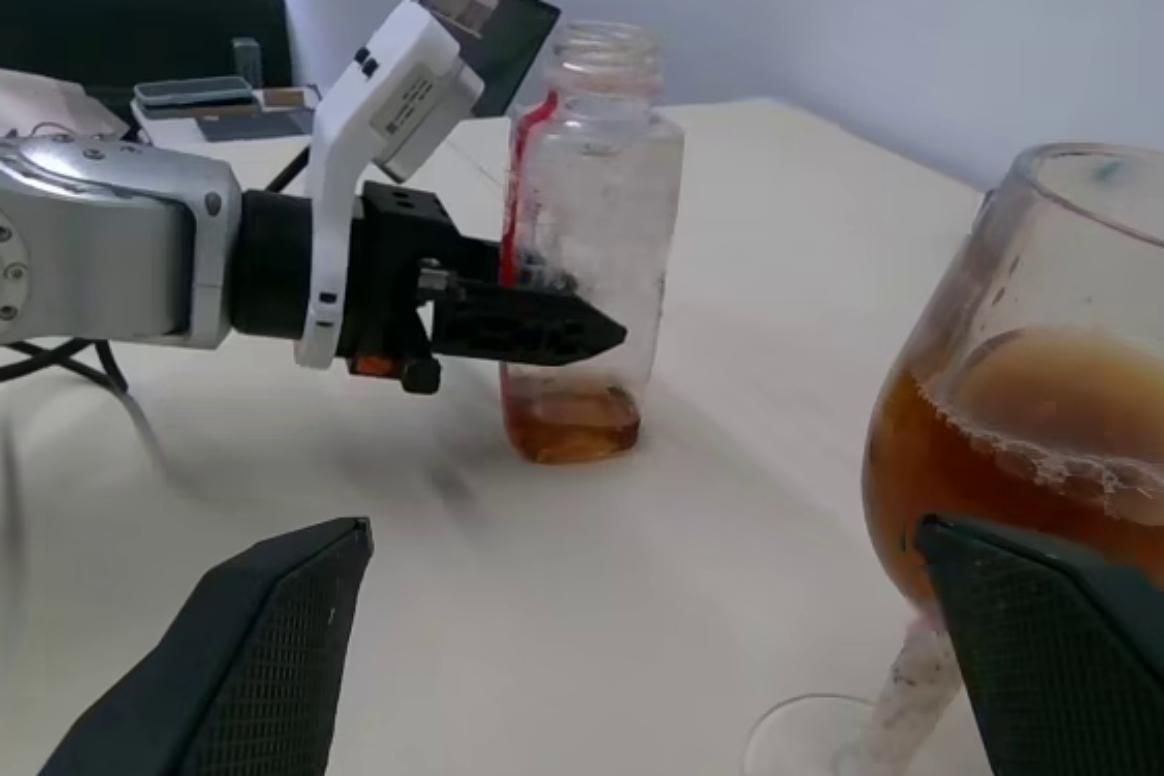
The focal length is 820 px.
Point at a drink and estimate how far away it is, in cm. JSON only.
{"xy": [567, 419], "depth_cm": 34.4}
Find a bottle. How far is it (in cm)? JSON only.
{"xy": [596, 156], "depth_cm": 28.8}
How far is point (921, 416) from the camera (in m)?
0.157
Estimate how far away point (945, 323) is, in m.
0.154
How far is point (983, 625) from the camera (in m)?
0.090
